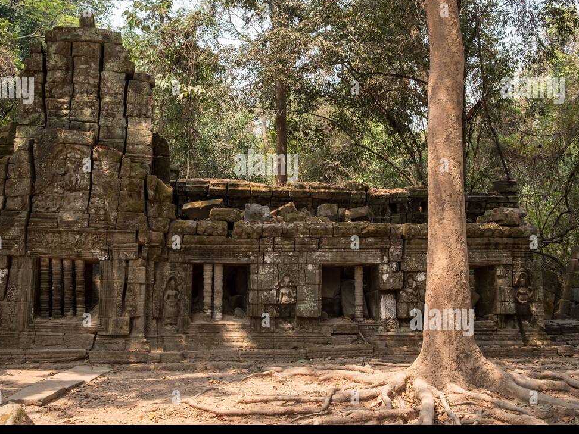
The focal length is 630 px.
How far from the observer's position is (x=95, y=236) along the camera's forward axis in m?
9.48

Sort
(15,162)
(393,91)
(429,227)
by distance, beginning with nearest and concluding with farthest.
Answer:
(429,227), (15,162), (393,91)

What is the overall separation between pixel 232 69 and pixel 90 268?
7211mm

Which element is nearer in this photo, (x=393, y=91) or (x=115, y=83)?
(x=115, y=83)

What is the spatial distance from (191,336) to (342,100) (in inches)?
355

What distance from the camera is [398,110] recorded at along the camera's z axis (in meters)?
17.1

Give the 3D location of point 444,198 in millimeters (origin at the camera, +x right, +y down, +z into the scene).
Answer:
(1822, -220, 7499)

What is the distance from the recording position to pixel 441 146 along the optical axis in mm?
7545

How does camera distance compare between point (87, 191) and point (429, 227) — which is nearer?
point (429, 227)

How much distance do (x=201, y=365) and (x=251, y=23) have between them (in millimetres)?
10576

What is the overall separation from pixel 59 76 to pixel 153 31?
315 inches

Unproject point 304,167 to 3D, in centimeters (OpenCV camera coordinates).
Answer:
(52, -169, 2161)

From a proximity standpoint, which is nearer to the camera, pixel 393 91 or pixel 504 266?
pixel 504 266

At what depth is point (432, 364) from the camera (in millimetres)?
7213

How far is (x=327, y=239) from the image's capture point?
33.5 feet

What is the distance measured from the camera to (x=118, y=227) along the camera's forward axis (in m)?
9.52

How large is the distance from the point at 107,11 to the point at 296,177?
11.9 meters

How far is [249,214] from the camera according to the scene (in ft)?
34.7

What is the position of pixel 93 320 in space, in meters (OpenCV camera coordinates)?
(-2.98, 1.57, 9.56)

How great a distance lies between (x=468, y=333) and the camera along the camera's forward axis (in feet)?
23.6

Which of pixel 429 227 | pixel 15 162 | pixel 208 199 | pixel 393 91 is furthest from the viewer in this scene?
pixel 393 91

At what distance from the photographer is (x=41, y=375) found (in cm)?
814
